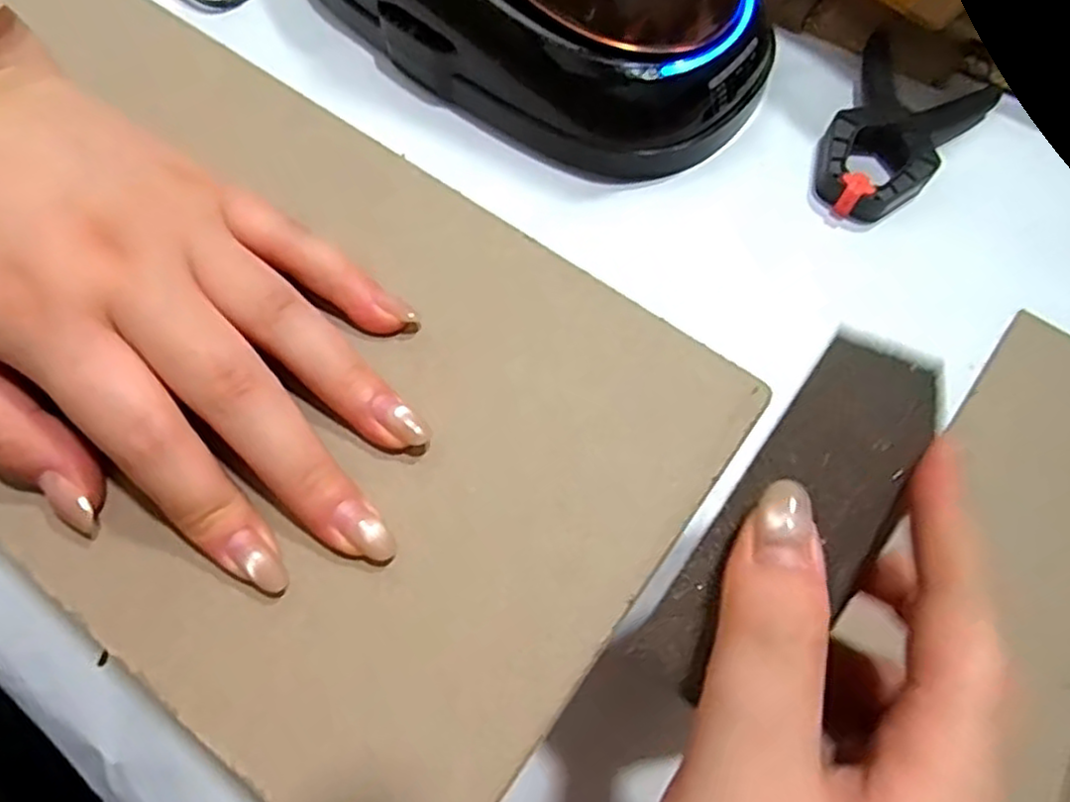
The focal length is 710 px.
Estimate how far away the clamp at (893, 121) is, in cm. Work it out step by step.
Edges: (890, 43), (814, 195)
Physical size: about 8.9 cm
Apparent size = sqrt((890 - 814)^2 + (195 - 43)^2) = 170 px
Distance from the camera = focal length * physical size / apparent size = 710 * 8.9 / 170 = 37.2 cm
